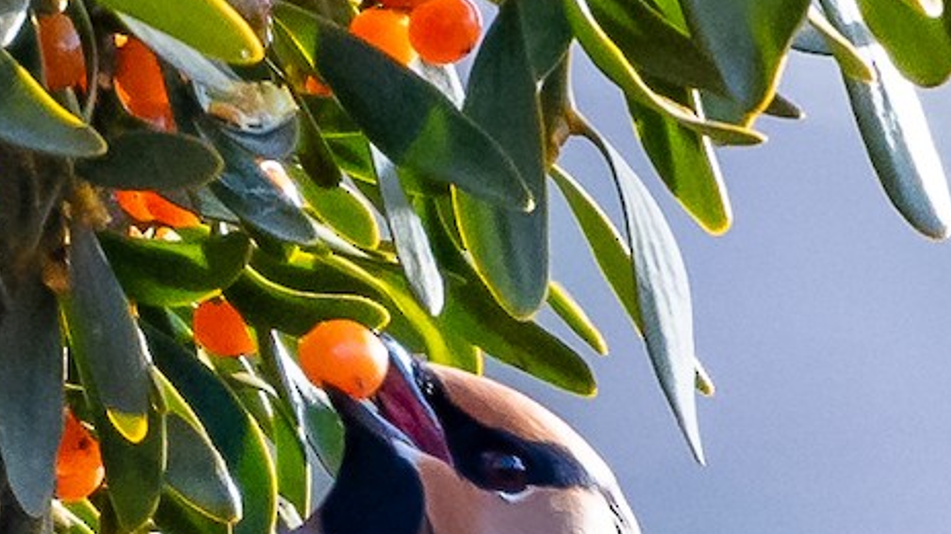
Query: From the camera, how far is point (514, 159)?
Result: 41.3 centimeters
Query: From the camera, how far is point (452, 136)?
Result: 40.8 centimeters
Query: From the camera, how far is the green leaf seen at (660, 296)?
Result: 43.2 centimeters
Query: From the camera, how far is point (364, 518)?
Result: 52.1 centimeters
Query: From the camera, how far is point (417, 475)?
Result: 51.4 centimeters
